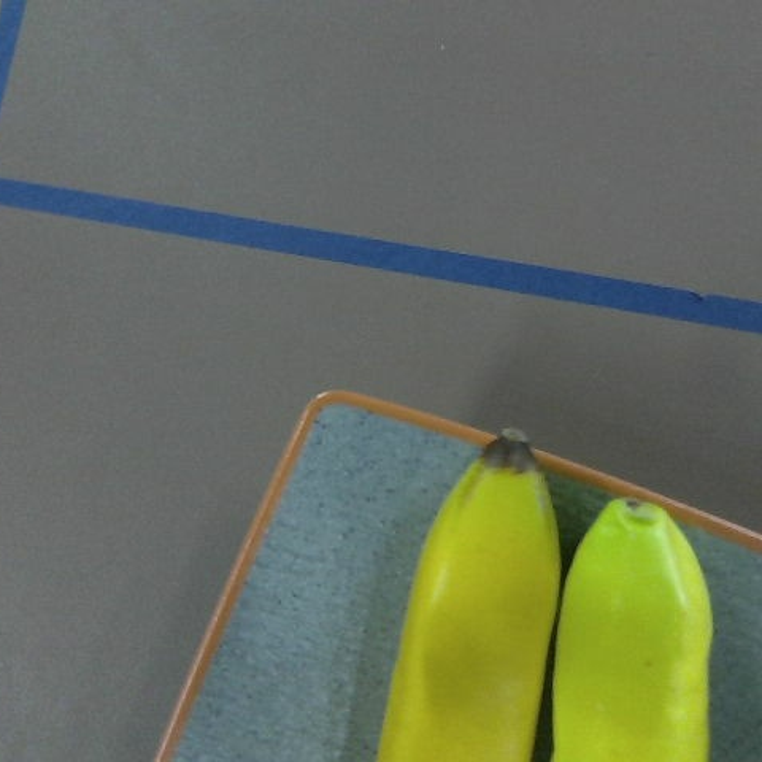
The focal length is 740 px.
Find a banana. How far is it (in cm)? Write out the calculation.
Location: (470, 667)
Edge pixels: (411, 589), (555, 614)
Span in pixels = sqrt((555 - 411)**2 + (614 - 589)**2) = 146 px
Actual span ~ 3.5 cm
Distance = focal length * actual span / span in pixels = 740 * 3.5 / 146 = 17.7 cm
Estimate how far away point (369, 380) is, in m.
0.256
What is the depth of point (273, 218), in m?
0.265
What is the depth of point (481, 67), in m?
0.258
